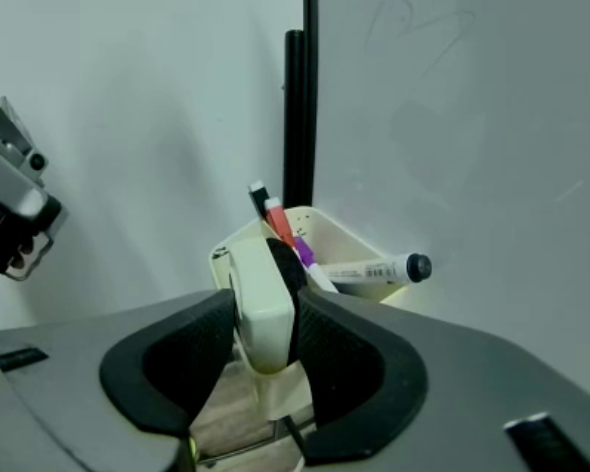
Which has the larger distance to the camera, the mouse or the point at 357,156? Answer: This photo doesn't show any mouse.
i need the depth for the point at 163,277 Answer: Around 65.4 centimetres.
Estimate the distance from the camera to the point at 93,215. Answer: Around 45.9 centimetres.
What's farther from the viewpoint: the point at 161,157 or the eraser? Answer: The point at 161,157.
